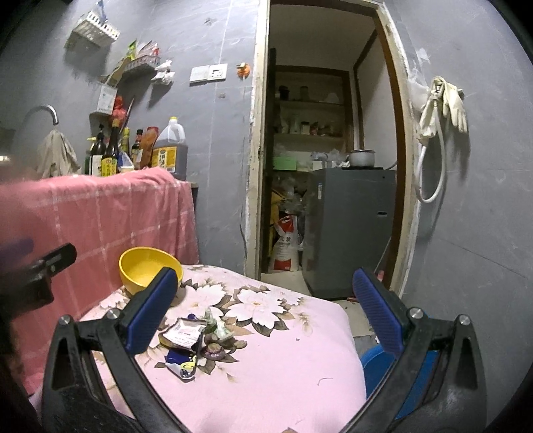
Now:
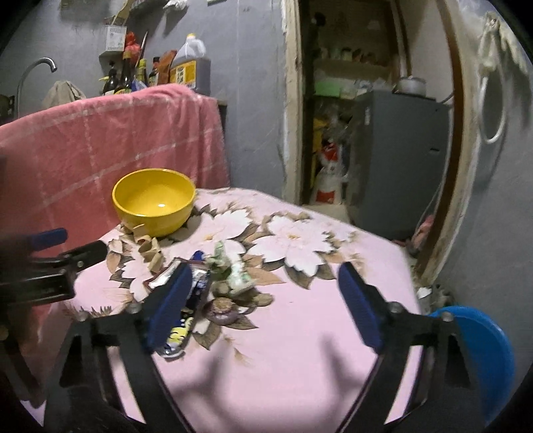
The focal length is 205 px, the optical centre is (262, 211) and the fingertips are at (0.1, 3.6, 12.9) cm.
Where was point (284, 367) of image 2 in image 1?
[260, 382]
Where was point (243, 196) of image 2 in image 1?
[216, 273]
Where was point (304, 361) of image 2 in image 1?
[272, 378]
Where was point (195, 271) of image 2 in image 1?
[191, 326]
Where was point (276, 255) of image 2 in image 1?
[245, 316]
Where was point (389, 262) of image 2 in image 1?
[329, 316]
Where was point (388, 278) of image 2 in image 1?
[328, 327]
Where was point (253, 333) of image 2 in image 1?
[237, 364]
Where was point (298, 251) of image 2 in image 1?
[261, 313]
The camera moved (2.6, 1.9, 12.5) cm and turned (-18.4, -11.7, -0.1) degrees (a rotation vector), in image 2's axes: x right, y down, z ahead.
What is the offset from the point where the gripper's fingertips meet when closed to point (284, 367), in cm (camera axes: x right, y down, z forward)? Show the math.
Same point in image 1: (260, 382)
Lens distortion: too large to triangulate
Estimated depth ≈ 13.6 cm
Right of the camera ≈ 1.8 cm
Down from the camera ≈ 13.2 cm
Offset = (right, down, depth) − fingertips = (1.8, 13.2, 13.6) − (0.1, 3.6, 12.9) = (1.7, 9.6, 0.7) cm
Would the fingertips close on that exact spot? no
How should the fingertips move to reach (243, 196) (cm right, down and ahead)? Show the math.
Same point in image 1: (216, 273)
Lens distortion: too large to triangulate
Estimated depth ≈ 38.6 cm
Right of the camera ≈ -3.6 cm
Down from the camera ≈ -3.0 cm
Offset = (right, down, depth) − fingertips = (-3.6, -3.0, 38.6) − (0.1, 3.6, 12.9) = (-3.7, -6.6, 25.7) cm
Would the fingertips close on that exact spot? no
